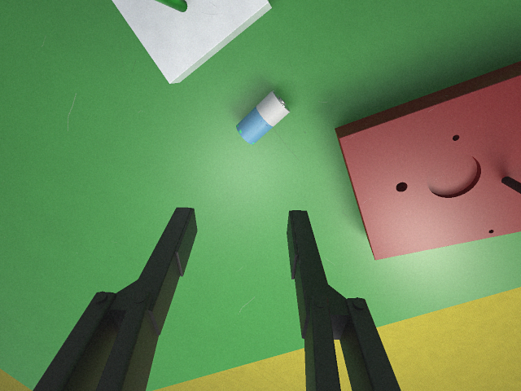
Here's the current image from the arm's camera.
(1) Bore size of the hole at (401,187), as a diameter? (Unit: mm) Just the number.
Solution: 10
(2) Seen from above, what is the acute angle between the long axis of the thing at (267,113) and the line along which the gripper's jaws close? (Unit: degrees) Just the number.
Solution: 44
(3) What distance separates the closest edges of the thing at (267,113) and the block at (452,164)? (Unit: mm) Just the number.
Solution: 48
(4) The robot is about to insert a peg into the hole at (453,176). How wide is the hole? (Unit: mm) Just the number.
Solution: 41
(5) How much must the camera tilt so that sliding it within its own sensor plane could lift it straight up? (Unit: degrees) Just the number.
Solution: 62
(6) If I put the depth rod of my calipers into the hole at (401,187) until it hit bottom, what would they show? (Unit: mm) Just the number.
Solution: 15
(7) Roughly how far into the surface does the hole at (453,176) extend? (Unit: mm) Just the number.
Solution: 6
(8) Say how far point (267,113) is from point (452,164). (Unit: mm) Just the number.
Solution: 170
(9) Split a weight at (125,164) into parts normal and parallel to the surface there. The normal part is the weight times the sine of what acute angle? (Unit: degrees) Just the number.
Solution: 90
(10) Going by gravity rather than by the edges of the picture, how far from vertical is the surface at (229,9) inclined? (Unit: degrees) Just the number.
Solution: 90
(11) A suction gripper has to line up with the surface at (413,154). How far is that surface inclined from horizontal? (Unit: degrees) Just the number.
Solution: 0
